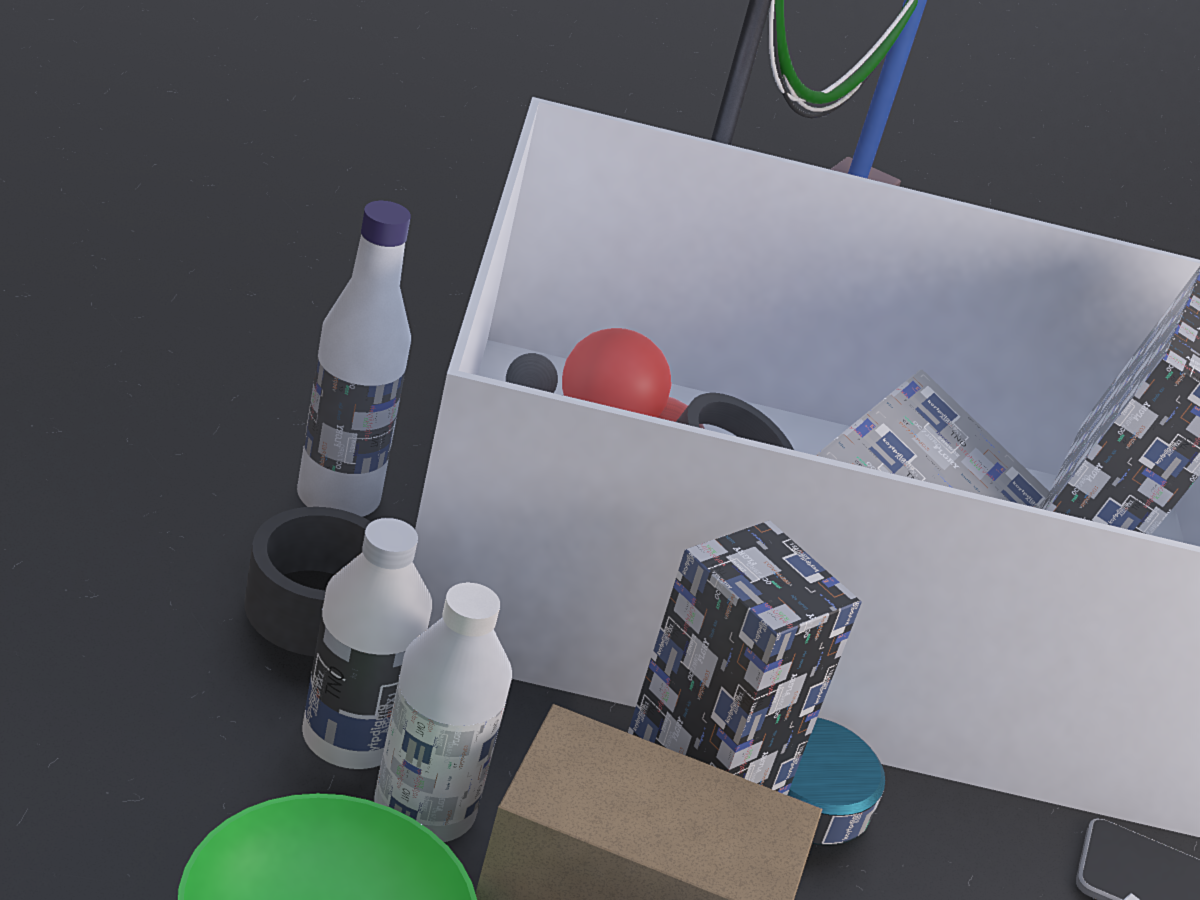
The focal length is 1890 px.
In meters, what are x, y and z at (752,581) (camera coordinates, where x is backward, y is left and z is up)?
(-1.055, -0.085, -0.073)

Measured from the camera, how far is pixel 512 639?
1.216 meters

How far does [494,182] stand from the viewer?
1786 mm

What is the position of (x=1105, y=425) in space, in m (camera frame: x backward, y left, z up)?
(-1.290, -0.345, 0.017)

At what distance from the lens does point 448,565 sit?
1187 mm

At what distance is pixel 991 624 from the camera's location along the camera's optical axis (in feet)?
3.846

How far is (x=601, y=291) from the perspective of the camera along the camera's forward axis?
1519mm

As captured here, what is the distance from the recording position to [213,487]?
132.8 centimetres

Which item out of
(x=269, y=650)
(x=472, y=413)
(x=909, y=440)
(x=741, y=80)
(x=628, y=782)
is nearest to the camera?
(x=628, y=782)

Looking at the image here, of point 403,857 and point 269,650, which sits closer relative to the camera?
point 403,857

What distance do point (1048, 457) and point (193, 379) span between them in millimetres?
695

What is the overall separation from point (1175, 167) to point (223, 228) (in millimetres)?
1141

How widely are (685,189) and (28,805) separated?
2.247ft

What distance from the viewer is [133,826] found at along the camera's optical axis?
106.8 centimetres

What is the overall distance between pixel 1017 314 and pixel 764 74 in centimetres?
72.9

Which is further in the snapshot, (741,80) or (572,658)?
(741,80)

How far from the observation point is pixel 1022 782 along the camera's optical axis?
4.078 ft
